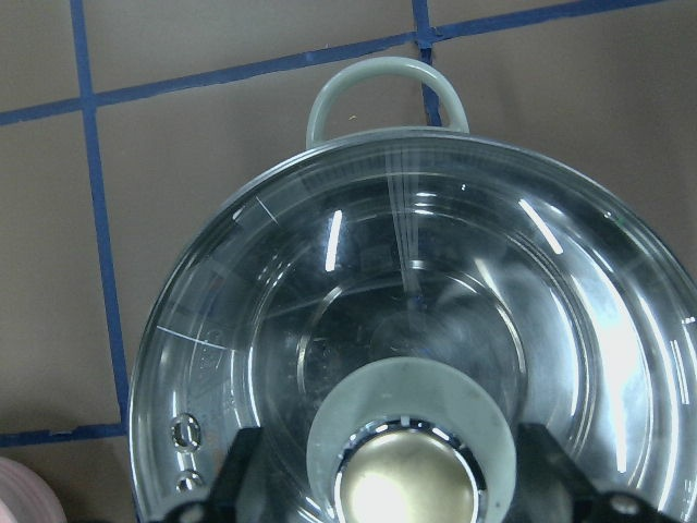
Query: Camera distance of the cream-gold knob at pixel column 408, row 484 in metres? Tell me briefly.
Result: Somewhere near 0.140 m.
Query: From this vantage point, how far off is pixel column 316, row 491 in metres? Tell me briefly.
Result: Roughly 0.158 m.
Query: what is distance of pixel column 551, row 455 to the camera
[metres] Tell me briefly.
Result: Estimated at 0.125 m.
